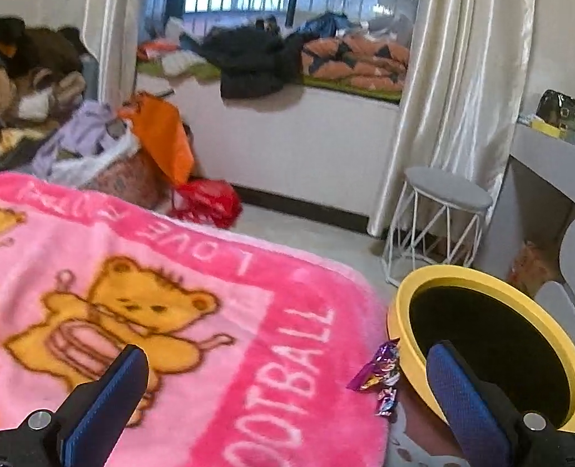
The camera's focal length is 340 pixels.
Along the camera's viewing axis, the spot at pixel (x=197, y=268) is thirty-nine centimetres out.
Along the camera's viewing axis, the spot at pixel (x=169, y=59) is one hundred fifty-seven centimetres out.
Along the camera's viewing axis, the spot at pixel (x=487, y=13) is ninety-seven centimetres out.
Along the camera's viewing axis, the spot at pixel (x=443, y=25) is one hundred four centimetres out.
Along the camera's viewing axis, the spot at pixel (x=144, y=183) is one hundred forty-six centimetres out.
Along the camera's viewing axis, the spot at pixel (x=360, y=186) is one hundred fifty-eight centimetres out.
